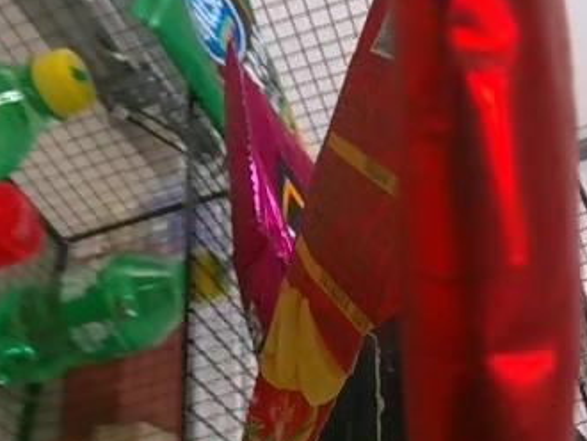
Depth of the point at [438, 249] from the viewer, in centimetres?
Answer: 5.6 cm.
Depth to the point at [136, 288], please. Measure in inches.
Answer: 17.0 in or so.
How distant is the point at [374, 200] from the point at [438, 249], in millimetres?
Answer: 76 mm
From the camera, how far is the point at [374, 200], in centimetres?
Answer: I'd estimate 13.2 cm.
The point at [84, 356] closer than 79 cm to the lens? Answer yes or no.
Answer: yes
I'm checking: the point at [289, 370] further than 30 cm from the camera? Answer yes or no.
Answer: no
